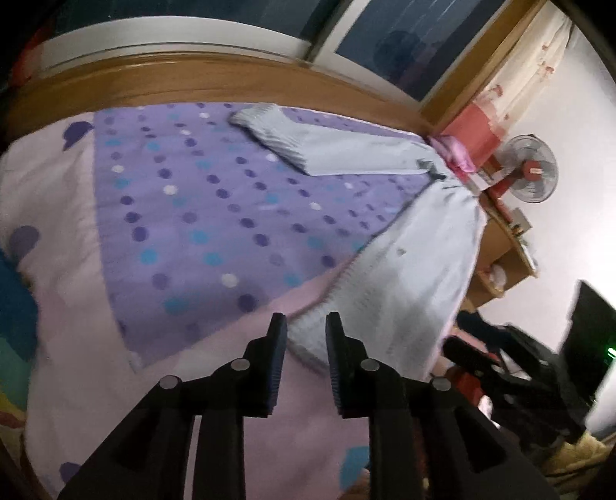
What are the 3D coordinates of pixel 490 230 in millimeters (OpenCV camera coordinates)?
(1012, -159, 1013)

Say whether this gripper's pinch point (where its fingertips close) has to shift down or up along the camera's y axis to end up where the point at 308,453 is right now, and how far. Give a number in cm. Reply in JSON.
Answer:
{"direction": "down", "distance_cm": 8.7}

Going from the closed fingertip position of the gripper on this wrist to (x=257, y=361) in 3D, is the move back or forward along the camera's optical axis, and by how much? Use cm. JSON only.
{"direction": "back", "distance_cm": 4.8}

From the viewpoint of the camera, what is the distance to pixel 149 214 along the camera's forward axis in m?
0.144

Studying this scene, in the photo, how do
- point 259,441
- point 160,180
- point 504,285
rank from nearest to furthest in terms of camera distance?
point 259,441 < point 160,180 < point 504,285

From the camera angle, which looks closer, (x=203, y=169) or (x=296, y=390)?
(x=296, y=390)

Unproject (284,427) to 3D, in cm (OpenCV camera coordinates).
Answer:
(-1.4, 10.1, 11.7)

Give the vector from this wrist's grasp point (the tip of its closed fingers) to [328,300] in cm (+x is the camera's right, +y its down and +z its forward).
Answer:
(1.6, -0.3, 4.9)

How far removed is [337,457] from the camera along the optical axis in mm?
115

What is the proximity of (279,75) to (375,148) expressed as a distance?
0.217 metres

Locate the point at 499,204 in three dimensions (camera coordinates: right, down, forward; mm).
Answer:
(1112, -324, 1010)

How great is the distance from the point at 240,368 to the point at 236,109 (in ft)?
1.016

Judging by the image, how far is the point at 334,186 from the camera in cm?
27.0

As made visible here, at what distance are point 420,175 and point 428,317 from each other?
0.372m

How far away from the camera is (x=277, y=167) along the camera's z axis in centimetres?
23.9

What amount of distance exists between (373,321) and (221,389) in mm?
149

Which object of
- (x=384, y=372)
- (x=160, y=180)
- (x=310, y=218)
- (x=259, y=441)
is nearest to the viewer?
(x=384, y=372)

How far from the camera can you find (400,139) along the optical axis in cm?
51.1

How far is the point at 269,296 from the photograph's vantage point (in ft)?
0.526

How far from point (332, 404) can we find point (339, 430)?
2.1 cm

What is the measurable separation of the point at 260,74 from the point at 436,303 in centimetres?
37.8

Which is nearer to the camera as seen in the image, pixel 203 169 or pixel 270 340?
pixel 270 340

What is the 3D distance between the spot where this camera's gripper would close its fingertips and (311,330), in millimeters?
33

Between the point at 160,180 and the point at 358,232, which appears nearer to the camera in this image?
the point at 160,180

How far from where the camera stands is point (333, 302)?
0.182 meters

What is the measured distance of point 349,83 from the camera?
374mm

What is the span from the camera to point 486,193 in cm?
106.7
